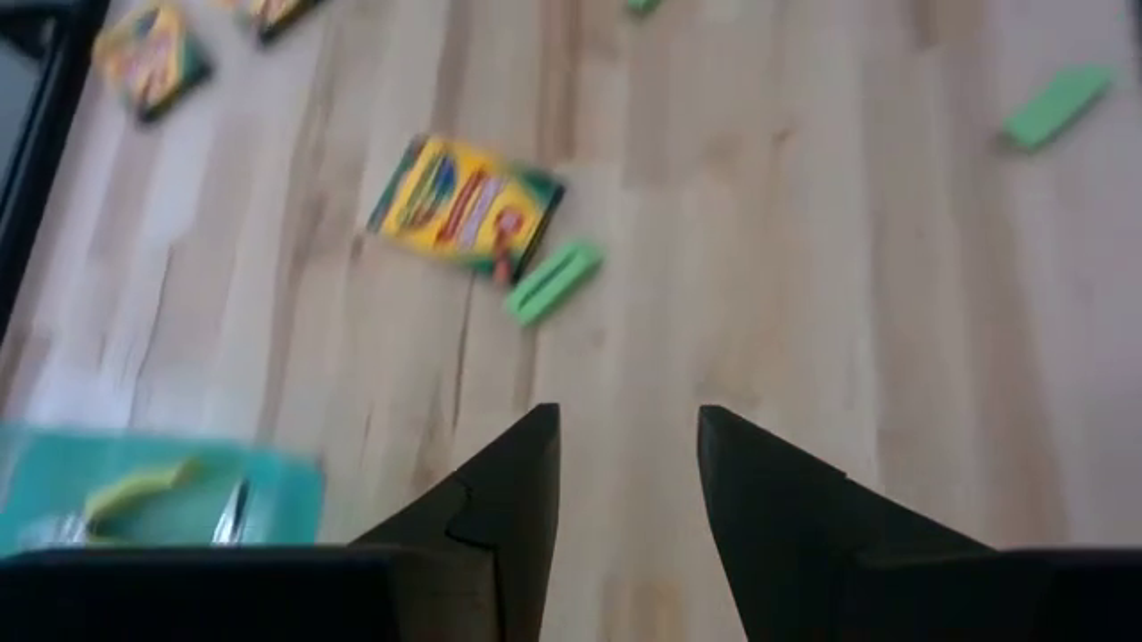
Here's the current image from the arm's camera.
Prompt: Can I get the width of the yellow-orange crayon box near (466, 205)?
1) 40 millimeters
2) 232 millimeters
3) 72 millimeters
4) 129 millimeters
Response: 3

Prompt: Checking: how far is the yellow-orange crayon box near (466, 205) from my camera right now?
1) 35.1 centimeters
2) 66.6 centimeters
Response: 1

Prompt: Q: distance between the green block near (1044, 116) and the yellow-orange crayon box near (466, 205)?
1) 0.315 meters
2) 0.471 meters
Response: 1

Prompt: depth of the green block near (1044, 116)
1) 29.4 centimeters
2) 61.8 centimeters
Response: 1

